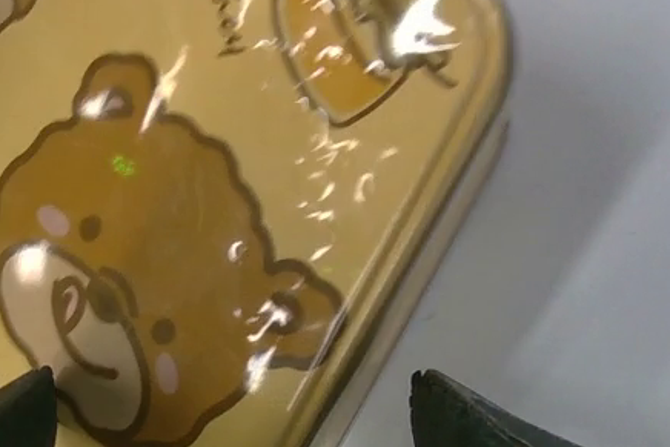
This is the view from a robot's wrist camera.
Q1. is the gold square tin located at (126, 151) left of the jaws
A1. yep

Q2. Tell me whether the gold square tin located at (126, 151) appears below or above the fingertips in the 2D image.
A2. above

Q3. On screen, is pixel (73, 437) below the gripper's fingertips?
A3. yep

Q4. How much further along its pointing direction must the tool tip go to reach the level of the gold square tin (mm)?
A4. 35 millimetres

